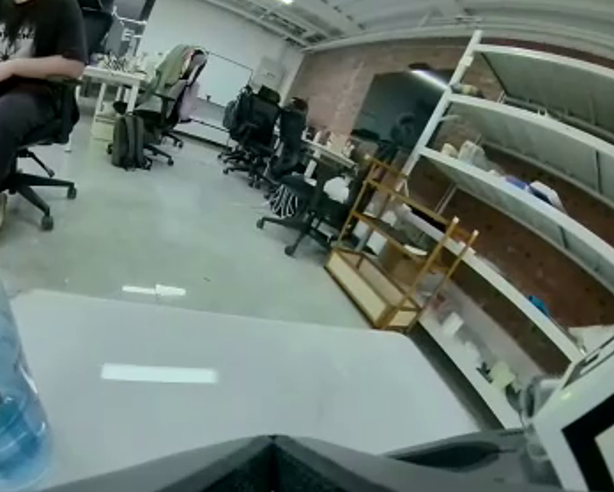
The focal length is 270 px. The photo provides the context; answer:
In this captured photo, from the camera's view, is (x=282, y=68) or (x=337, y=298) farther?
(x=282, y=68)

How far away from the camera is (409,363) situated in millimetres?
413

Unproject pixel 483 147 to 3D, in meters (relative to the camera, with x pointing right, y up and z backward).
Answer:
(1.380, 0.817, -1.967)

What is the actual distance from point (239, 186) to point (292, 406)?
2907 millimetres

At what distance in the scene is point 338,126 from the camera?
12.127 ft

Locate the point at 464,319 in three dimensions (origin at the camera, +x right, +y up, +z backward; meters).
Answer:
(1.163, -0.485, -1.788)

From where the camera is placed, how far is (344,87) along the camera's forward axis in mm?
3771

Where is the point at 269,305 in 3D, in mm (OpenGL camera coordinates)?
(-162, -257, -1141)

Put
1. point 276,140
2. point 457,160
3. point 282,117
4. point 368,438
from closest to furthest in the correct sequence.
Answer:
point 368,438 < point 457,160 < point 282,117 < point 276,140

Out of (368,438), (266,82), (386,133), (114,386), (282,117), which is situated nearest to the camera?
(114,386)

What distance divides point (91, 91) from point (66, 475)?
615.8 centimetres

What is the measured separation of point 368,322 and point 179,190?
168.7cm

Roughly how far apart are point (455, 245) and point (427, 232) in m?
0.204

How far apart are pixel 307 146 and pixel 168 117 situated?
1418 mm

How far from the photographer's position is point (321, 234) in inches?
87.71

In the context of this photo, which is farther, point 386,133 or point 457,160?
point 386,133

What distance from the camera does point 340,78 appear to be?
12.776 ft

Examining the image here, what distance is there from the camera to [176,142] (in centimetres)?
376.6

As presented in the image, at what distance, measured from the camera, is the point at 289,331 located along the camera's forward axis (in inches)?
13.43

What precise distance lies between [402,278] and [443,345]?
51.9 centimetres

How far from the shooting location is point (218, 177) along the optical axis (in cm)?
288.8

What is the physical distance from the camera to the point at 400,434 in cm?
26.3

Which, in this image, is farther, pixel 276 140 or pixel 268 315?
pixel 276 140
